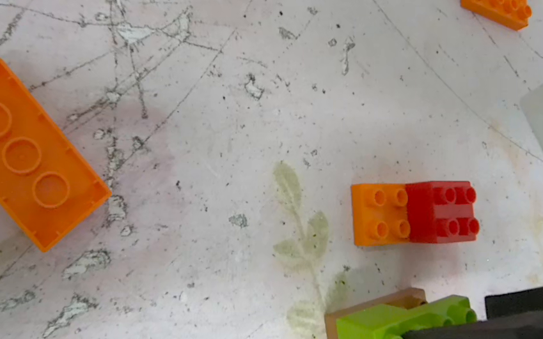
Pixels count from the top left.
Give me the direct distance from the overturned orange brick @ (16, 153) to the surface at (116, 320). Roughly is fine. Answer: 74 millimeters.
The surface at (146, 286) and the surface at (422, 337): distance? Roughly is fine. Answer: 118 millimeters.
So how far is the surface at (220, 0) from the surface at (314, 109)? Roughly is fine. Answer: 74 millimeters.
